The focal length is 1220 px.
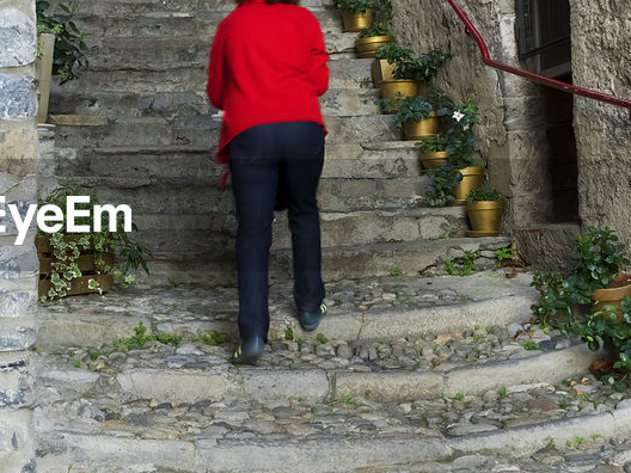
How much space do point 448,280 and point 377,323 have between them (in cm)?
69

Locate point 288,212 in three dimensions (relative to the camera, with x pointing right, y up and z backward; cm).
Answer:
(-11, 10, -481)

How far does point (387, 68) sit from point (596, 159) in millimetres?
2134

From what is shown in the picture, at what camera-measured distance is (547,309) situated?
520 centimetres

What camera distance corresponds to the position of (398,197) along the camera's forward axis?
21.1 feet

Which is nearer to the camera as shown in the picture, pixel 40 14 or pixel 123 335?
pixel 123 335

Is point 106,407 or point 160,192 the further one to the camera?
point 160,192

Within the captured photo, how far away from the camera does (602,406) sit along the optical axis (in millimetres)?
4542

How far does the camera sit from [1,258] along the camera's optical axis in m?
3.57

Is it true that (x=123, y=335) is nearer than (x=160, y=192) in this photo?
Yes

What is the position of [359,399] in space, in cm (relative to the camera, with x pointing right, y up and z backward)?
(16, -62, -472)

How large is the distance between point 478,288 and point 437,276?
324 millimetres

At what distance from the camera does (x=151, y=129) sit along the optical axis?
21.5 feet

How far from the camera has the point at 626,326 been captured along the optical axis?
4.79 metres

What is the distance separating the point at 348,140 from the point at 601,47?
188 cm

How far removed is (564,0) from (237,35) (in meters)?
2.06

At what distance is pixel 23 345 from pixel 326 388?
1.46 m

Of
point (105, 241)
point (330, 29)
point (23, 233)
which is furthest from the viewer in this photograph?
point (330, 29)

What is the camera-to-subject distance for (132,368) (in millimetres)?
4706

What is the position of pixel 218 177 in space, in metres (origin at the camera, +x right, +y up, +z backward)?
(-0.51, 0.31, -6.34)

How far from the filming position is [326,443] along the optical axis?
13.8ft

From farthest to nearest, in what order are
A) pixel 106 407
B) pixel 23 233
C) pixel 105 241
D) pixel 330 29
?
pixel 330 29 → pixel 105 241 → pixel 106 407 → pixel 23 233

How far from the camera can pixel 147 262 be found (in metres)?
5.81
